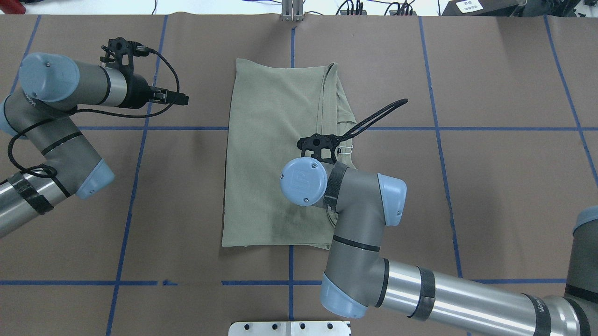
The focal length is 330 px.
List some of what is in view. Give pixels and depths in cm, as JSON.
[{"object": "red bottle", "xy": [9, 7], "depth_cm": 111.8}, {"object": "aluminium frame post", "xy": [292, 10], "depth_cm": 99.1}]
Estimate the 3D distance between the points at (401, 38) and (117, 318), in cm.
106.8
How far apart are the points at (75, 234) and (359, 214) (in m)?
0.705
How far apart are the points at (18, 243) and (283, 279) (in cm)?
64.0
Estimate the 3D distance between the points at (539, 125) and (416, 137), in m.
0.346
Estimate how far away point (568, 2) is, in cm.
111.6
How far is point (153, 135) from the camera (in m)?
0.891
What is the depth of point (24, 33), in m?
0.999
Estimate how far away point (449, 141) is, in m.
0.891
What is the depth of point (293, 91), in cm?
92.7
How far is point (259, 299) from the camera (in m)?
0.741
